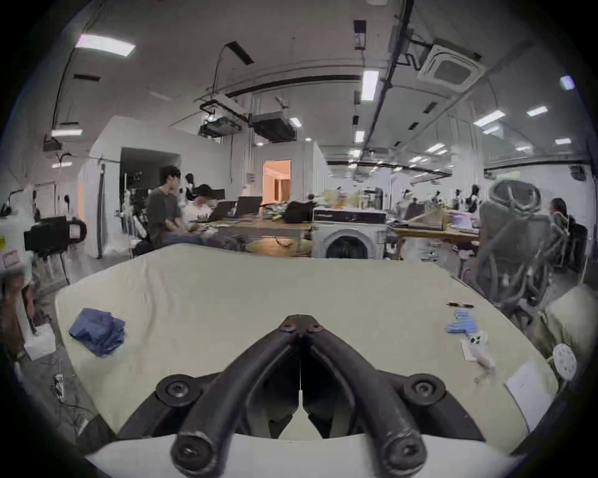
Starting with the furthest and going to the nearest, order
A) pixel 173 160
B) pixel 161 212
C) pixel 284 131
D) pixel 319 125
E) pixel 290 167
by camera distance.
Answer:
pixel 319 125
pixel 290 167
pixel 284 131
pixel 173 160
pixel 161 212

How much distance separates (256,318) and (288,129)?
19.948ft

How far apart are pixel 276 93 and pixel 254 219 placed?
21.583 ft

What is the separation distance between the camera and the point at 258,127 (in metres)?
4.787

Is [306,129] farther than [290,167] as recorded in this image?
Yes

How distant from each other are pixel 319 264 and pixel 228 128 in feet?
20.033

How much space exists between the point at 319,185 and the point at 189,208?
227.67 inches

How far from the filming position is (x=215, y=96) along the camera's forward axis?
2957 millimetres

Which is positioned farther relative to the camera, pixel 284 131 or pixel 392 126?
pixel 392 126

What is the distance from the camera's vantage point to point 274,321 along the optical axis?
487 millimetres

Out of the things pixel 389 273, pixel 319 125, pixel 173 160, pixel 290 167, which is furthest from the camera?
pixel 319 125

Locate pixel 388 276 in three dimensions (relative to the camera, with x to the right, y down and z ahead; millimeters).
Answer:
(451, 185, 803)

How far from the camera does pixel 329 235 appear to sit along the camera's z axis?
4.573ft

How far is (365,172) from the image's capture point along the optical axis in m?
7.533

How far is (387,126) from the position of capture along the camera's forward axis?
21.686ft

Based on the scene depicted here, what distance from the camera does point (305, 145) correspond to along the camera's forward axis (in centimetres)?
589.8

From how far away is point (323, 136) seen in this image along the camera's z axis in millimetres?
7300

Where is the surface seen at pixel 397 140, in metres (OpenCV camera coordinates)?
(4.712, -4.739, 6.749)

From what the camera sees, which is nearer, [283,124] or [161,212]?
[161,212]

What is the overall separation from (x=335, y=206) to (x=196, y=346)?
1.403m

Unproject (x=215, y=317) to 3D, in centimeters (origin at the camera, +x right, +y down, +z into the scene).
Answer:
(-26.1, 24.3, 47.8)

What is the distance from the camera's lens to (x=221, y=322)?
0.458 m

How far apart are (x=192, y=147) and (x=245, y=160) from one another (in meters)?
2.038
